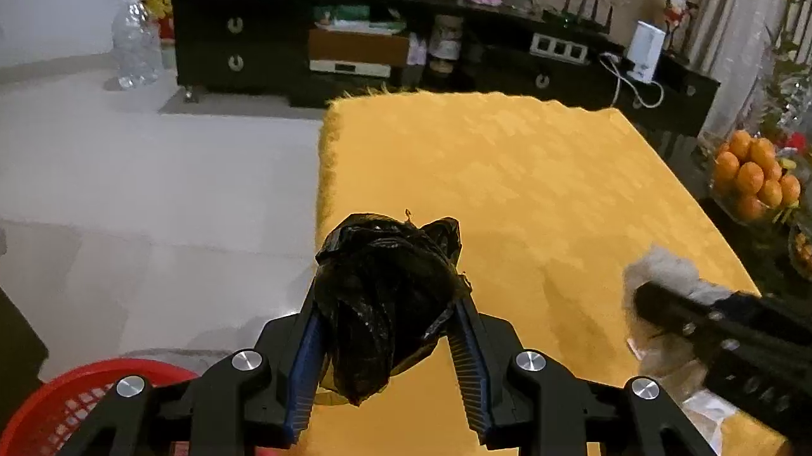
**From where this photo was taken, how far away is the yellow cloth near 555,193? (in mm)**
434 mm

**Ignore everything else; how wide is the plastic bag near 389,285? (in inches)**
1.5 in

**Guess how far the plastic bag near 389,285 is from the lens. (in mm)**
100 mm

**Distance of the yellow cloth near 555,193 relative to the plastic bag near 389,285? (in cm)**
39.1 cm

